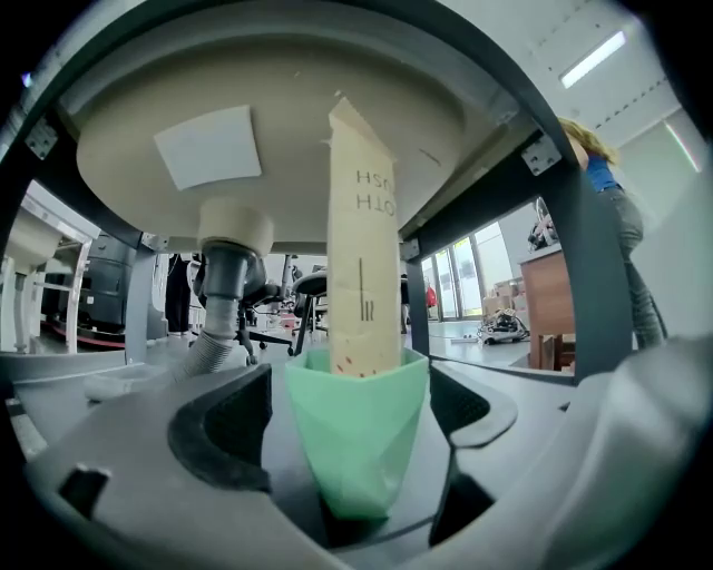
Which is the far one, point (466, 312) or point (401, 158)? Point (466, 312)
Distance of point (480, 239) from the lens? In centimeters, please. 372.3 cm
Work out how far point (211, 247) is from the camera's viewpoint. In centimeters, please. 13.3 cm
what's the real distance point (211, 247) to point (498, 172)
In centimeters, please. 38.2 cm
